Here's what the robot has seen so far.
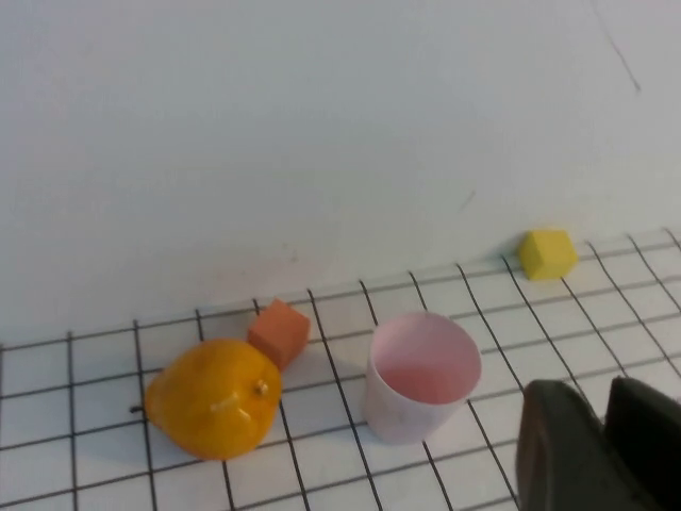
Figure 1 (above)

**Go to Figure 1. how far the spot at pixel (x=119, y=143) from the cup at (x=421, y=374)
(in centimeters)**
28.0

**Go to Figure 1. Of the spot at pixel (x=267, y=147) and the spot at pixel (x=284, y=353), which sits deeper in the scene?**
spot at pixel (x=284, y=353)

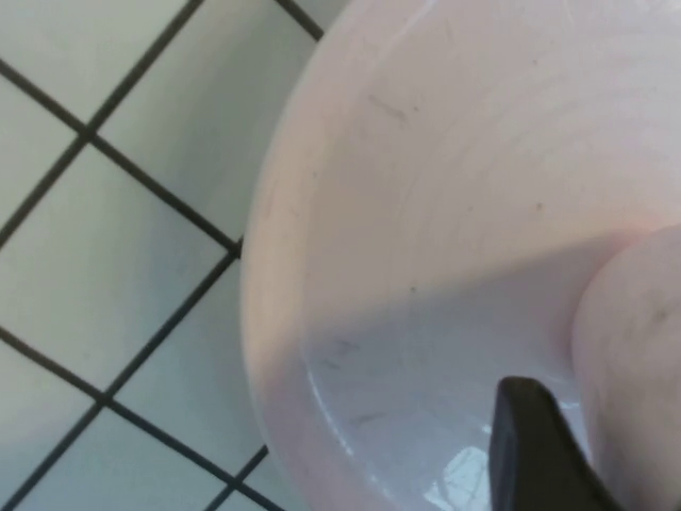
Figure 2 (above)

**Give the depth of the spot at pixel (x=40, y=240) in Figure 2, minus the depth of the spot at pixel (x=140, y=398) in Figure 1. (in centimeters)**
-33.5

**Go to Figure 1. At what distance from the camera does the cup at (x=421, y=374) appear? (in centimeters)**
51.2

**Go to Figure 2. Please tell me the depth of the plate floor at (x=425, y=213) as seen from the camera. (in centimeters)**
15.2

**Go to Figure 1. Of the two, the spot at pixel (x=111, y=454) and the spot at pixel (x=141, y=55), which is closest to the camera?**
spot at pixel (x=141, y=55)

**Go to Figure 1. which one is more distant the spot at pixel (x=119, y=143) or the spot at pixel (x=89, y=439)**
spot at pixel (x=89, y=439)

